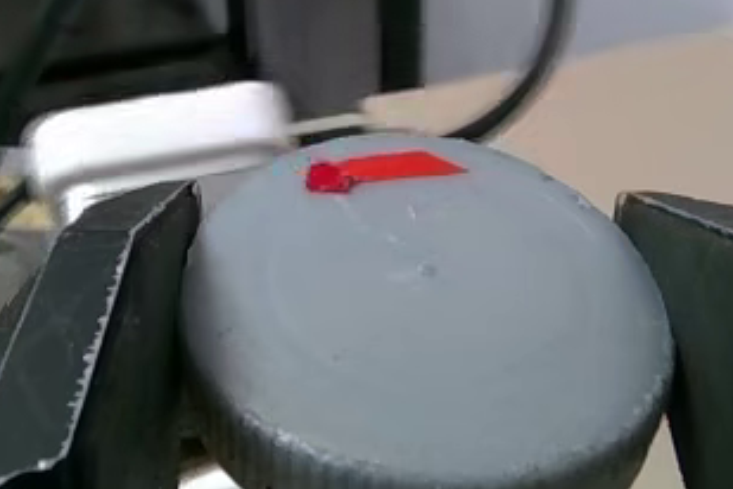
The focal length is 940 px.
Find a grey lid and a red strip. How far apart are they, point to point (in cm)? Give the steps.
Grey lid: pixel (430, 357), depth ≈ 8.0 cm
Red strip: pixel (383, 167), depth ≈ 10.2 cm
Difference in the image plane ≈ 1.6 cm
Depth difference = 10.2 − 8.0 = 2.2 cm
Straight-line distance = √(difference in the image plane² + depth difference²) = √(1.6² + 2.2²) = 2.7 cm
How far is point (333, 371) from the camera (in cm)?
7.9
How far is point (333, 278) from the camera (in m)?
0.087
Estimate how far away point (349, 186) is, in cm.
9.9
